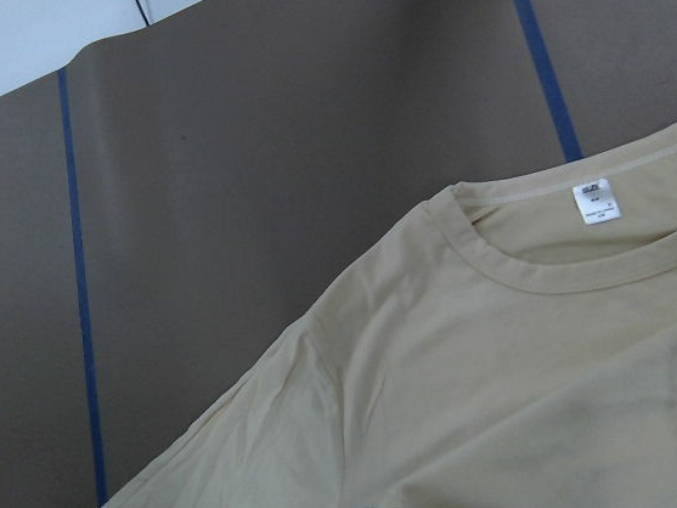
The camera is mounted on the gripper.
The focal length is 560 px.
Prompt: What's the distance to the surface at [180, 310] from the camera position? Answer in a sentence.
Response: It's about 43.9 cm away.

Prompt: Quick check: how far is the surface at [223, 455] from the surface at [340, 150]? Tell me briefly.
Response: Straight line: 23.8 cm.

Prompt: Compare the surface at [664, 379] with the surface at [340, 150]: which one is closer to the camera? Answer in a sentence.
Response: The surface at [664, 379] is closer to the camera.

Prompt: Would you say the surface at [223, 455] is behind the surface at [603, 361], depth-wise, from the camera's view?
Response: yes

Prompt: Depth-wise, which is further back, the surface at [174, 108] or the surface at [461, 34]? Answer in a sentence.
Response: I think the surface at [174, 108].

